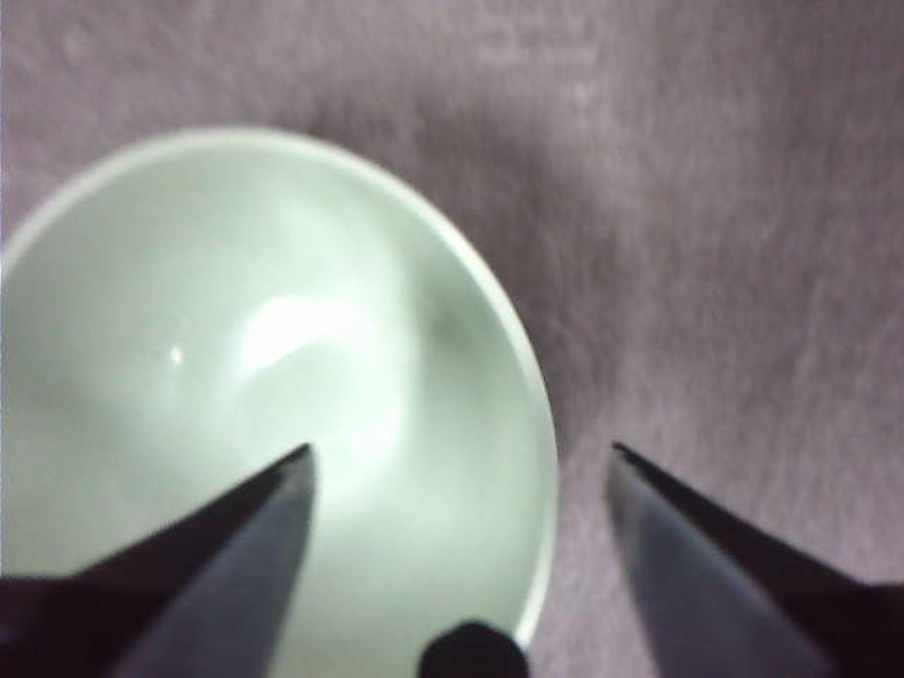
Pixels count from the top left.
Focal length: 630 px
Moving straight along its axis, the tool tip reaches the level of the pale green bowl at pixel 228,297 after 0.06 meters.
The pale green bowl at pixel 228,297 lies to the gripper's left.
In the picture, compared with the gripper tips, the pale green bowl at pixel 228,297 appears higher.
